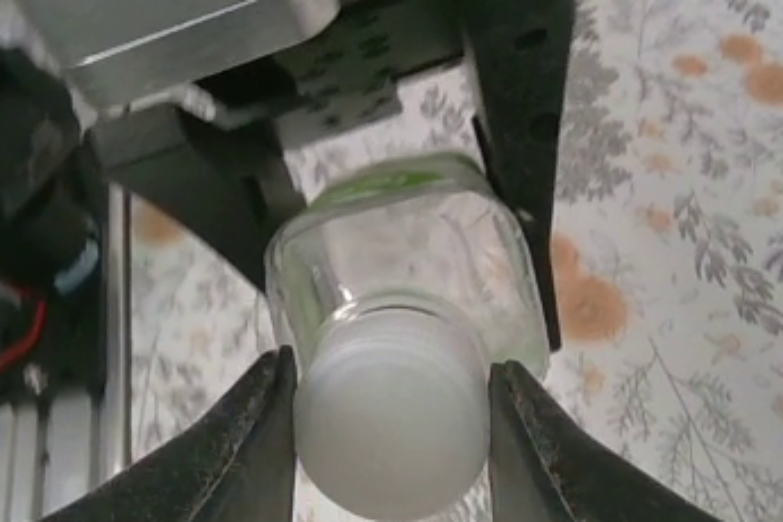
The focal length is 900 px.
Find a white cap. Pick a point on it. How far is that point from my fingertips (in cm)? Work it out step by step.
Where the fingertips would meet: at (395, 377), depth ~ 14.9 cm
White cap: at (393, 384), depth ~ 14.3 cm
Ahead = object depth - fingertip depth = 14.3 - 14.9 = -0.6 cm
Right of the fingertips ~ 0.0 cm
Down from the fingertips ~ 0.0 cm
Straight-line distance = sqrt(ahead**2 + right**2 + down**2) = sqrt((-0.6)**2 + 0.0**2 + 0.0**2) = 0.6 cm
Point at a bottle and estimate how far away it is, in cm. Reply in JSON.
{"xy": [393, 232], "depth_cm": 18.4}
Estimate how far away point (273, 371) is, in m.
0.14
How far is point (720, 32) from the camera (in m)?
0.62
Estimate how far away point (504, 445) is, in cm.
12.4
